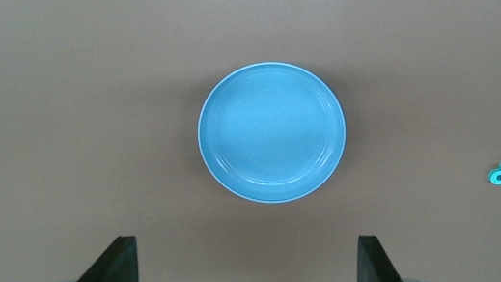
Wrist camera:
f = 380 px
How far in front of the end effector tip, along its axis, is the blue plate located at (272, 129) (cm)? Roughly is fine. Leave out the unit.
35

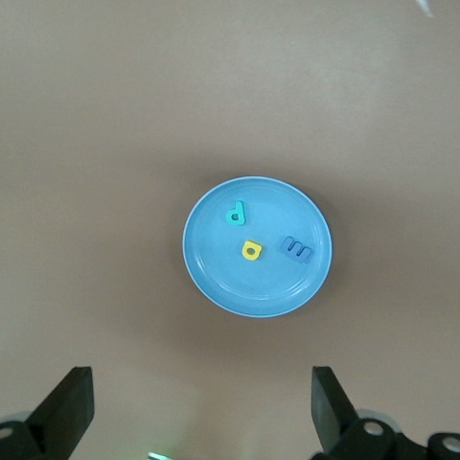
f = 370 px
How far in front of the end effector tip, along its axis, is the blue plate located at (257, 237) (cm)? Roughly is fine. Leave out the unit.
34

